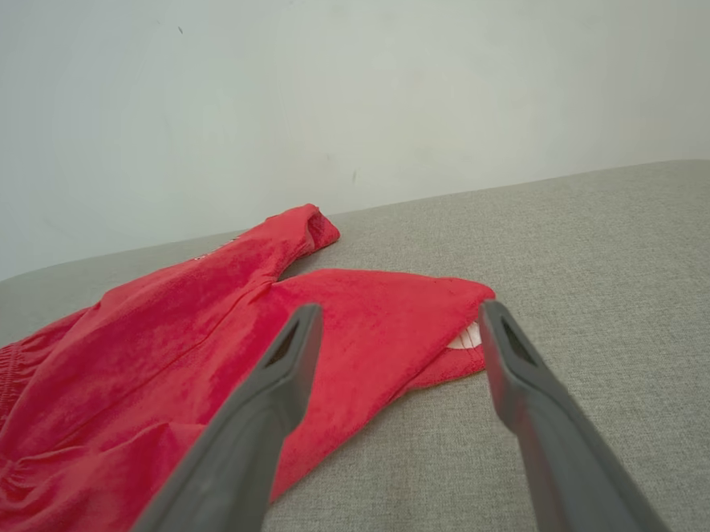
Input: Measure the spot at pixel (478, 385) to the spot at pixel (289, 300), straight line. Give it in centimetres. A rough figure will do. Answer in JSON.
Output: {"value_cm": 14}
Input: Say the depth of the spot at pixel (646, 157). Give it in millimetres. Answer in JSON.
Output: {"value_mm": 545}
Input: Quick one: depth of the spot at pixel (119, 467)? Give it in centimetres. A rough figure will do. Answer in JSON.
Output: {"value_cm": 19}
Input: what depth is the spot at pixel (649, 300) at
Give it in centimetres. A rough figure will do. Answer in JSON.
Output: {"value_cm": 22}
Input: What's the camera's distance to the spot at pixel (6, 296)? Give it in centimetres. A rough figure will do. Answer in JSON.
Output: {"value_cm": 54}
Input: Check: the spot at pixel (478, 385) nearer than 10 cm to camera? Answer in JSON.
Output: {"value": false}
